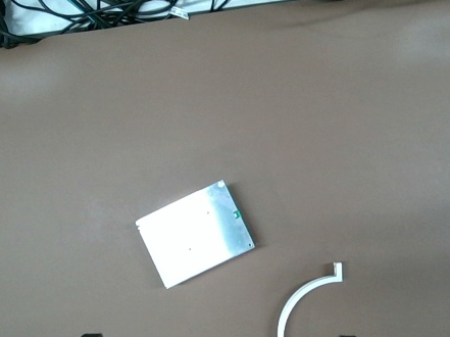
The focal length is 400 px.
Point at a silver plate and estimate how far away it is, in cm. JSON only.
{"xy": [199, 231], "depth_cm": 52.0}
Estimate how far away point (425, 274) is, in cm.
54.4
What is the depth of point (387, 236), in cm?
54.8
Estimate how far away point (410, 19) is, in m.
0.56
